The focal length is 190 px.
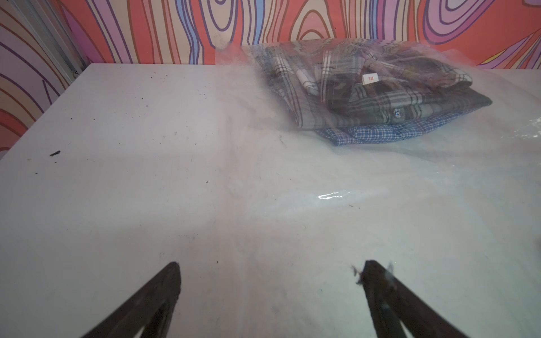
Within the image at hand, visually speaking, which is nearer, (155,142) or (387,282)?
(387,282)

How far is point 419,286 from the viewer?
0.16 meters

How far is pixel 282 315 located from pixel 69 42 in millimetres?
519

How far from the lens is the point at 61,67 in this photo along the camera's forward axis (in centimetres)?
31.8

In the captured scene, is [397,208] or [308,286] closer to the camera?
[308,286]

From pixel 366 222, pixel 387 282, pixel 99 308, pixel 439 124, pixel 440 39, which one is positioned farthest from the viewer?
pixel 440 39

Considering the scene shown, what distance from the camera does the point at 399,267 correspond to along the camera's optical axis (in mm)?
167

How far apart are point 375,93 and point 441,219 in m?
0.16

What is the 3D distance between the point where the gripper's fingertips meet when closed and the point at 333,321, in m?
0.09

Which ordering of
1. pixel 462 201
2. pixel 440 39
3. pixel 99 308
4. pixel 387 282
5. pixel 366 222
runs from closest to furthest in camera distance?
pixel 387 282, pixel 99 308, pixel 366 222, pixel 462 201, pixel 440 39

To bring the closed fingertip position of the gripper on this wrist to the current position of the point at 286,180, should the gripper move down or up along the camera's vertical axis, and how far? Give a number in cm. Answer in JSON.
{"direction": "up", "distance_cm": 3.5}

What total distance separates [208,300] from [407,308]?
129 mm

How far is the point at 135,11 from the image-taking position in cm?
33.2

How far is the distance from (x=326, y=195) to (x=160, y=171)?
7.09 inches

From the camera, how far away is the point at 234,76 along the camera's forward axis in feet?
1.14

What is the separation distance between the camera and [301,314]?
0.462 feet

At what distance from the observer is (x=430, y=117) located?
26.0 cm

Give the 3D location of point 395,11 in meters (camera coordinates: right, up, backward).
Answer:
(0.254, 0.290, -0.380)

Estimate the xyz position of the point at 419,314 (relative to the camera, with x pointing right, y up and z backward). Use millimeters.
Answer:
(50, -47, -64)

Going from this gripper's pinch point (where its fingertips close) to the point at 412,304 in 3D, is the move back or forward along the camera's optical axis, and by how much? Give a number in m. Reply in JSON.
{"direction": "back", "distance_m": 0.028}

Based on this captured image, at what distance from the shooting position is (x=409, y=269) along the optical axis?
167 millimetres

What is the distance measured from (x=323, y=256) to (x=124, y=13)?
474 millimetres

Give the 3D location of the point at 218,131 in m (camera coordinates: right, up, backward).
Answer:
(-0.068, 0.043, -0.250)

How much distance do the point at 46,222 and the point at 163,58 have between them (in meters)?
0.34

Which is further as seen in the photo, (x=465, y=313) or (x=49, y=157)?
(x=49, y=157)

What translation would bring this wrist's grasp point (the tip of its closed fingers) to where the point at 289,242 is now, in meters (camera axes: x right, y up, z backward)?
(0.018, -0.015, -0.076)

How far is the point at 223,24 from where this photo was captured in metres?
0.36
